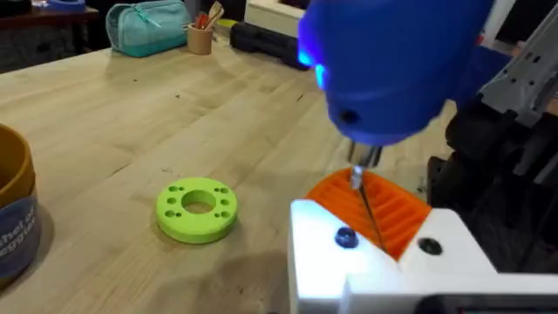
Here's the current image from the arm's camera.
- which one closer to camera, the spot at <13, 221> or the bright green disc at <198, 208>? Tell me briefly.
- The spot at <13, 221> is the nearer one.
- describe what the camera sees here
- A light wooden tabletop with a green ring-shaped part on it, a blue rounded device and a white and orange gripper part up close, and a teal pouch and a small cup of tools at the back.
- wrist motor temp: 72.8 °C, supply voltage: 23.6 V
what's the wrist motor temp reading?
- 72.8 °C
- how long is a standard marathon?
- A marathon is about 42.2 km long.
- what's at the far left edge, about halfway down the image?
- It's a yellow-orange cup-like container with a dark printed label, partly cut off.
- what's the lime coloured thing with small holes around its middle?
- a round ring-shaped part
